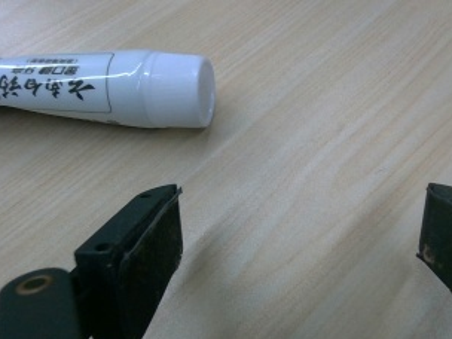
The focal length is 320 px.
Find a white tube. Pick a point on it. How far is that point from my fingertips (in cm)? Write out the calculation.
Where the fingertips would meet: at (305, 196), depth: about 11.2 cm
White tube: at (133, 88), depth: about 11.2 cm
Forward = object depth - fingertip depth = 11.2 - 11.2 = 0.0 cm
Right of the fingertips: about -6.0 cm
Down from the fingertips: about -3.8 cm
Total distance = sqrt(forward^2 + right^2 + down^2) = sqrt(0.0^2 + (-6.0)^2 + (-3.8)^2) = 7.1 cm
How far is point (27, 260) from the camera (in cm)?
11.2
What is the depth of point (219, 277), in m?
0.11
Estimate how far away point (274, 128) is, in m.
0.13
